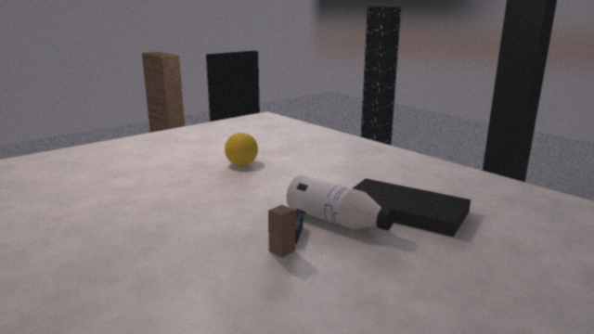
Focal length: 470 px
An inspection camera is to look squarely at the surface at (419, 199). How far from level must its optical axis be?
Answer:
90 deg
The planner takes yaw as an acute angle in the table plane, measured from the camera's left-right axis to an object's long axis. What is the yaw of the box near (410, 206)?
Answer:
31 deg
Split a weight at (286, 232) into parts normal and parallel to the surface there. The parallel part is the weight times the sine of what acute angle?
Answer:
90 deg
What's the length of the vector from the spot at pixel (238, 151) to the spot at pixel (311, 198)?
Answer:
26 centimetres
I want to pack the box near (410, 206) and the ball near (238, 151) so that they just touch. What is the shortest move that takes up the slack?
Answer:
23 centimetres
